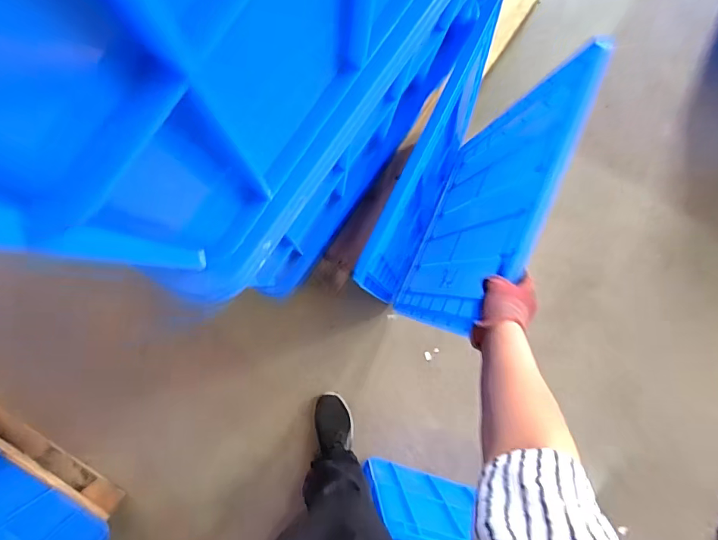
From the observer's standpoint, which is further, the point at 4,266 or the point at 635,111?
the point at 635,111

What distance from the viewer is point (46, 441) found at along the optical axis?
3.708 feet

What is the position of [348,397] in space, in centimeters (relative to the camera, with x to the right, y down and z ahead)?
(-2.8, 35.4, 121.8)

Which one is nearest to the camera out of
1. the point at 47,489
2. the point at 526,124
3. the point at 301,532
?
the point at 301,532

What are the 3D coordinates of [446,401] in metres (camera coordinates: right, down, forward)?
(0.241, 0.362, 1.211)

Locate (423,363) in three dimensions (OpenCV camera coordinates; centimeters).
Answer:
(18.2, 26.2, 123.3)

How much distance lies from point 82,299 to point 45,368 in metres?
0.200

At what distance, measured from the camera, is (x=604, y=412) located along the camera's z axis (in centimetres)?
127.6

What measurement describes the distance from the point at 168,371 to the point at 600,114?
1.551 metres

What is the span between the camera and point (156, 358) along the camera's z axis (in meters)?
1.200

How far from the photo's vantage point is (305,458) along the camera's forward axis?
1.174 m

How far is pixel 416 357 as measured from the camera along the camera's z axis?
48.76 inches

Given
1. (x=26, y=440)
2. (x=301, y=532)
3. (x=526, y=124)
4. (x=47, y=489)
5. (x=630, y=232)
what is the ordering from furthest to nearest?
(x=630, y=232)
(x=26, y=440)
(x=47, y=489)
(x=526, y=124)
(x=301, y=532)

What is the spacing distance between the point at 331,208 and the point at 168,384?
2.705 ft

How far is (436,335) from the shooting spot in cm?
122.9

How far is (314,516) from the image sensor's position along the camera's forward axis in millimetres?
767

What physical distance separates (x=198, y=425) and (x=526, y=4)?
1447 millimetres

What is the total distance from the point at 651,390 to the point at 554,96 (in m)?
0.933

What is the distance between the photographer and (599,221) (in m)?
1.362

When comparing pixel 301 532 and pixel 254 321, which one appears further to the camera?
pixel 254 321

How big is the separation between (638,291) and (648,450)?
0.451m

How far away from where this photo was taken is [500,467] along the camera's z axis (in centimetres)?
36.2
